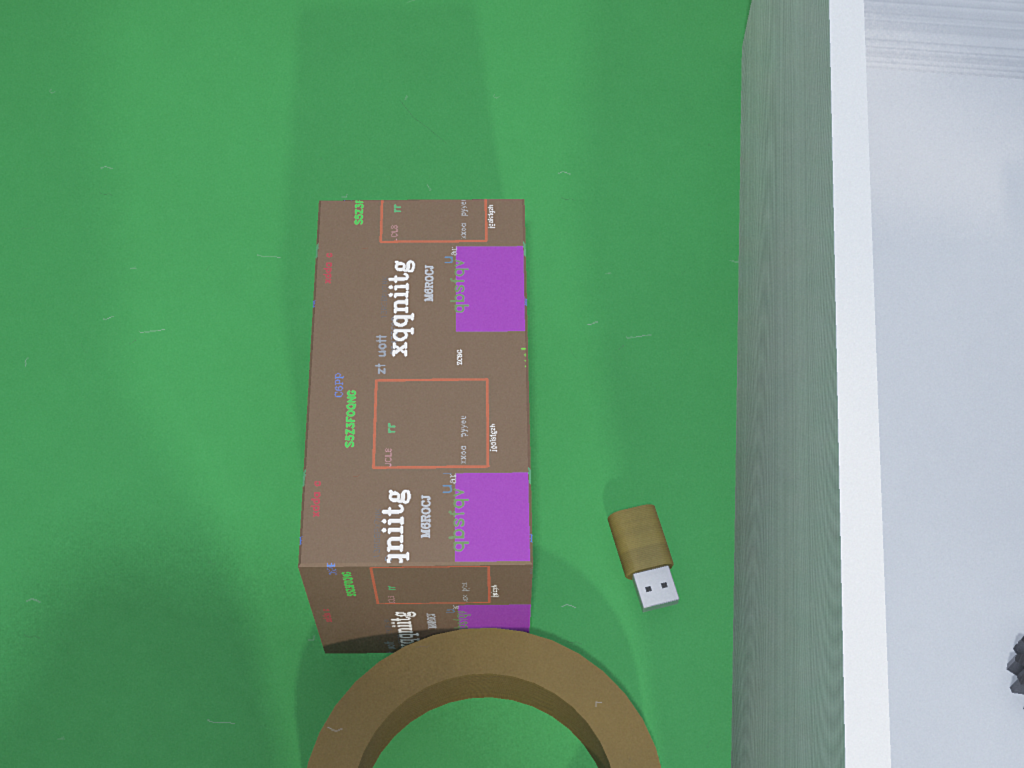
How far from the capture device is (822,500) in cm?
34.0

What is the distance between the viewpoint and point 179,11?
0.607 m

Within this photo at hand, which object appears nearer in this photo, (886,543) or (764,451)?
(764,451)

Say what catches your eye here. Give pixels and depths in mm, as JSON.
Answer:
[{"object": "USB stick", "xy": [644, 555], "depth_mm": 486}]

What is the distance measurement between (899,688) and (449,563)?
0.156 m

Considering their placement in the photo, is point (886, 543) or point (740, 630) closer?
point (740, 630)

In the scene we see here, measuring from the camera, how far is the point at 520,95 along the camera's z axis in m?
0.587

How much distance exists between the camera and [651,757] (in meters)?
0.440

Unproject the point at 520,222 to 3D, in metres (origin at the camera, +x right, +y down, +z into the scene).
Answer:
(0.003, -0.050, 0.468)

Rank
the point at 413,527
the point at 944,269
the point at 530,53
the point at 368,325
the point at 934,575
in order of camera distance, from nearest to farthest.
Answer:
the point at 413,527 < the point at 368,325 < the point at 934,575 < the point at 944,269 < the point at 530,53

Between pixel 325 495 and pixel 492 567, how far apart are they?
2.01 inches

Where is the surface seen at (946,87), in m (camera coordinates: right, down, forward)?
(0.169, -0.115, 0.587)

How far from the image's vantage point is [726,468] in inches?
20.12

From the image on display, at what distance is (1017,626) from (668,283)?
16.7cm

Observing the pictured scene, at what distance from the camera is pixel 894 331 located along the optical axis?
0.534 metres

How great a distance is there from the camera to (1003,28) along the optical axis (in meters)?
0.566

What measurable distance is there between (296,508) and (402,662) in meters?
0.076

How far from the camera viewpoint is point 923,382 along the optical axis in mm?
524
